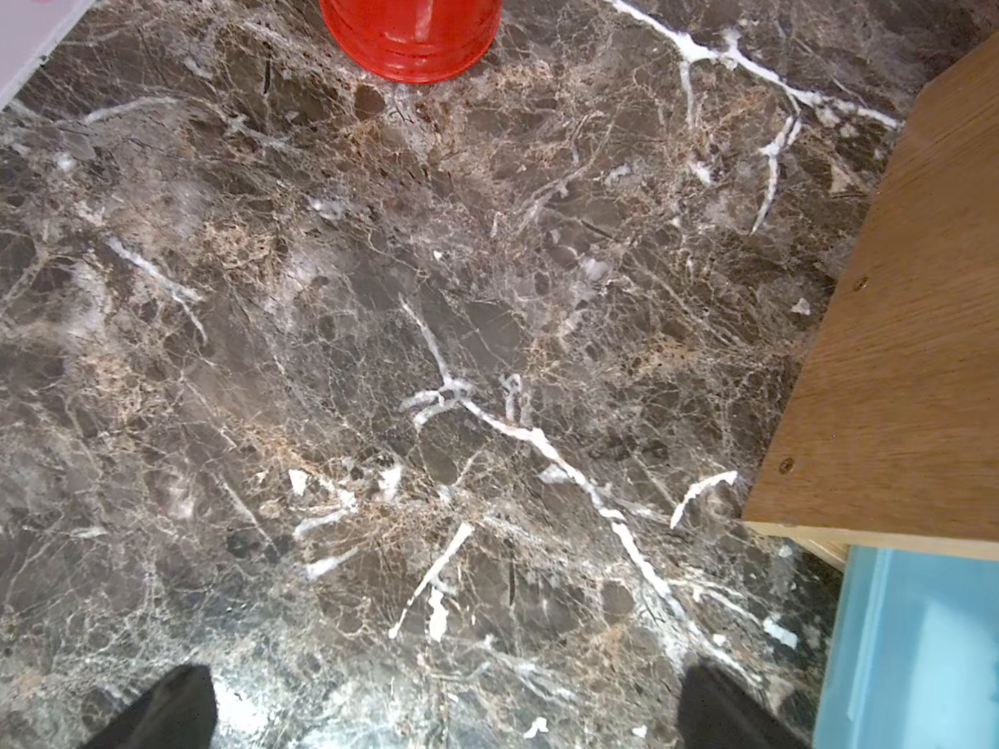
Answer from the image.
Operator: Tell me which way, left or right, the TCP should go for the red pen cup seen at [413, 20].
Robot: Left.
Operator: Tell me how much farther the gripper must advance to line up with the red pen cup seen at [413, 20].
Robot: 8.0 inches.
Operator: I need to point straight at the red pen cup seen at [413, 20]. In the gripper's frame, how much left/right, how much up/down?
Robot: Left: 0.5 inches and up: 5.2 inches.
